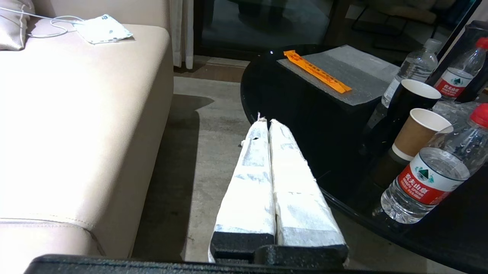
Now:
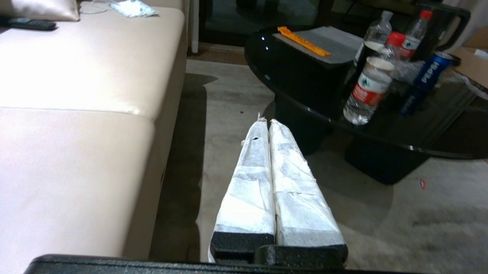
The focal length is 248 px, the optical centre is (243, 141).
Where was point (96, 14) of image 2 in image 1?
[51, 38]
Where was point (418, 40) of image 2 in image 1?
[470, 75]
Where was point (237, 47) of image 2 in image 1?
[238, 61]
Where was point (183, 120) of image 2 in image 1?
[168, 159]
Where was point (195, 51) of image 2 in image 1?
[189, 67]
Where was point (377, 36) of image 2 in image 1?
[417, 71]
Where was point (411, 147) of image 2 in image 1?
out of view
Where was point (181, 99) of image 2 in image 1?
[168, 129]
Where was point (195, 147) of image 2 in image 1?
[180, 197]
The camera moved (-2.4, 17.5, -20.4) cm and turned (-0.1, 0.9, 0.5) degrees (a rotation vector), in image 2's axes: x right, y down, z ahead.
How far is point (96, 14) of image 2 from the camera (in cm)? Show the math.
Same point in image 1: (51, 38)
Lens distortion: small
With the camera's turn undone = (51, 38) rotated by (0.1, -0.9, -0.5) degrees = (44, 38)
Disparity in x = 44 - 96 = -52 px
Pixels from centre = 44 - 243 = -199 px
Depth = (focal length × move right - pixels from centre × move ahead) / disparity = (248 × (-2.4) - (-199) × (-20.4)) / (-52) = (-595.2 - 4059.6) / (-52) = -4654.8 / (-52) = 89.5 cm
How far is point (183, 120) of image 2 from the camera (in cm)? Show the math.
Same point in image 1: (168, 159)
Lens distortion: small
With the camera's turn undone = (168, 159) rotated by (0.1, -0.9, -0.5) degrees = (164, 159)
Disparity in y = 159 - 120 = 39 px
Pixels from centre = 159 - 141 = 18 px
Depth = (focal length × move down - pixels from centre × move ahead) / disparity = (248 × 17.5 - 18 × (-20.4)) / 39 = (4340 - (-367.2)) / 39 = 4707.2 / 39 = 120.7 cm
